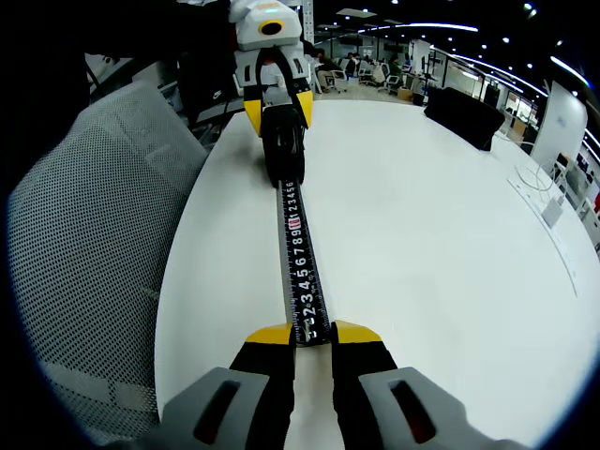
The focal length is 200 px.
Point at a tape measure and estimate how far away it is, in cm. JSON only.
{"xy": [307, 302], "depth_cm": 12.9}
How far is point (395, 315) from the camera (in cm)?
12.6
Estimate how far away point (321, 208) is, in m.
0.200
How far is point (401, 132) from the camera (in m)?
0.336
